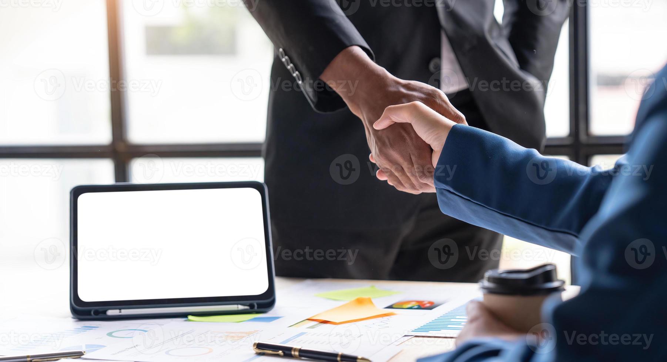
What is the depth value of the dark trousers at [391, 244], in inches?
About 55.1 inches.
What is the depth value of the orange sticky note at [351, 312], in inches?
About 43.5 inches.
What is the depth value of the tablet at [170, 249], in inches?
About 45.4 inches.
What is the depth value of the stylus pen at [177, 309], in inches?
About 45.1 inches.
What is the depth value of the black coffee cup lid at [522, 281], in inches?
About 33.0 inches.
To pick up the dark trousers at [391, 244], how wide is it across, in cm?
About 36.1 centimeters.
